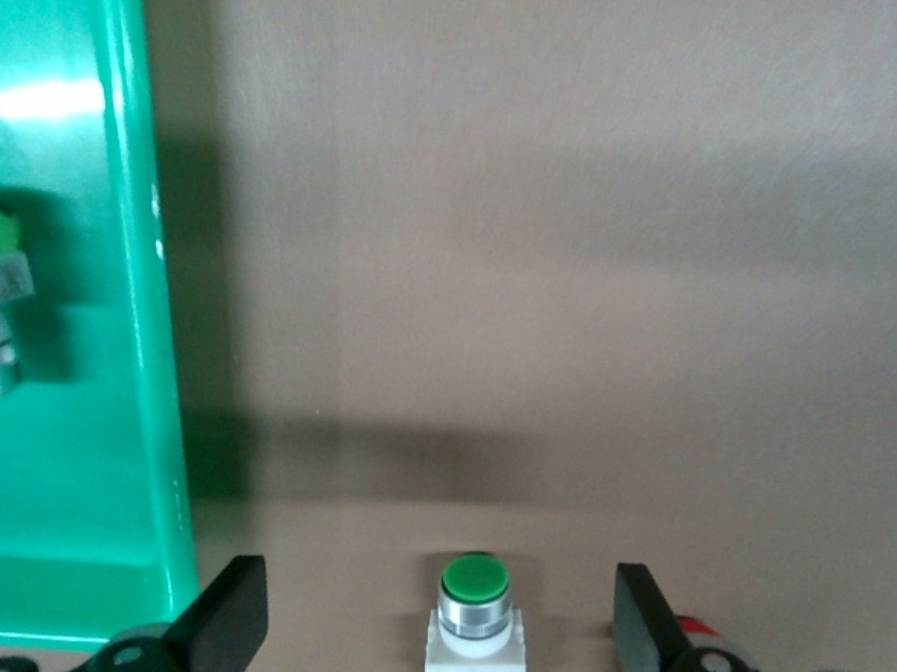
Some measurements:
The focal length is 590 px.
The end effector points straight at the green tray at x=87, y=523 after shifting 0.14m left and 0.00m up.
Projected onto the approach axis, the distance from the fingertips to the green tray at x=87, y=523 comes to 0.06m.
